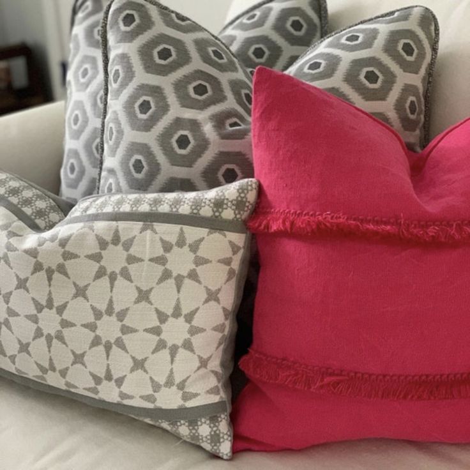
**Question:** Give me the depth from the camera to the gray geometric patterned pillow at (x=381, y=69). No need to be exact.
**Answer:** 60 in

